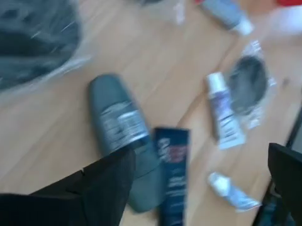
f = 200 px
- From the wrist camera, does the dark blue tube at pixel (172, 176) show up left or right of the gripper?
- left
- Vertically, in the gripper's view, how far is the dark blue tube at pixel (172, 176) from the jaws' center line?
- down 72 mm
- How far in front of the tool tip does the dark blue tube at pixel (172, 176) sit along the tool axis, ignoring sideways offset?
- around 75 mm
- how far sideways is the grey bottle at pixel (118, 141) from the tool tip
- left 58 mm
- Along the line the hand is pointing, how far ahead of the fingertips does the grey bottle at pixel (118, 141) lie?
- around 41 mm
